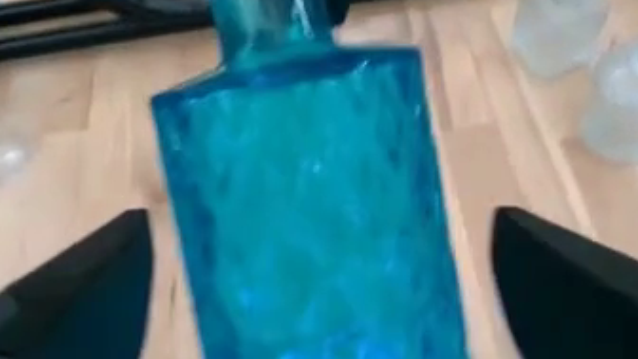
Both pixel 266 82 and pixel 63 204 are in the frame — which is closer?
pixel 266 82

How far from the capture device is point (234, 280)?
12.3 cm

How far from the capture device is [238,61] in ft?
0.426

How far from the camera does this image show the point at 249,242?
120 mm

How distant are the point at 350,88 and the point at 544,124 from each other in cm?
47.2

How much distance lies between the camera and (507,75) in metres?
0.577

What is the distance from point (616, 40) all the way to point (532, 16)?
0.093 metres

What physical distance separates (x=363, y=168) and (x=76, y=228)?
0.475 metres

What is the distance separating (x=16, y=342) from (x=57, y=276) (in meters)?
0.017

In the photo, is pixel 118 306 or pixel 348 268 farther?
pixel 348 268

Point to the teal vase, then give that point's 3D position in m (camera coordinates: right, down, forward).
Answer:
(316, 257), at (-0.001, 0.014, 0.118)

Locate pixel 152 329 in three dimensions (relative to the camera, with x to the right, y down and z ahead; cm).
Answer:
(-13.1, 11.7, 48.0)

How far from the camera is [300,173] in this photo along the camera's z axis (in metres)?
0.116

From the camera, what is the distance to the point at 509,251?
3.96 inches

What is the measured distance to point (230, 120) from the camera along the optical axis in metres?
0.117

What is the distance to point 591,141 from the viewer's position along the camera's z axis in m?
0.528

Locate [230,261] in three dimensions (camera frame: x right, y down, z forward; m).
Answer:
(-0.018, 0.016, 0.123)
